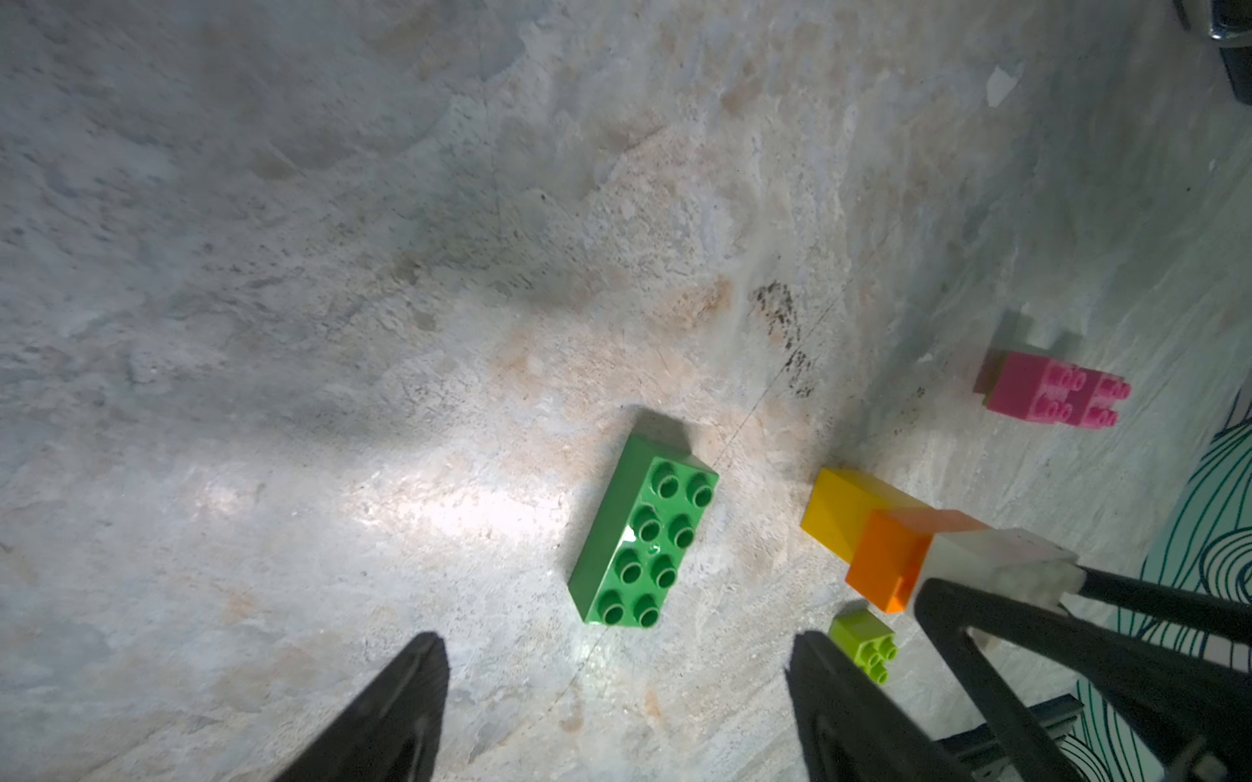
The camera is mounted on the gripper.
<question>Which object, the pink brick at 1037,381 or the plain orange cube at 889,558, has more distance to the camera? Answer in a sentence.</question>
<answer>The farther one is the pink brick.</answer>
<question>What is the real-world size of the dark green brick at 662,484 at its longest? Tell me briefly.</question>
<answer>Best guess, 6.5 cm.</answer>
<question>need width of the dark green brick at 662,484
Answer in a sentence.</question>
<answer>My estimate is 3.6 cm.</answer>
<question>what is distance of the dark green brick at 662,484 to the camera
Tell me briefly.</question>
<answer>Roughly 15.8 cm.</answer>
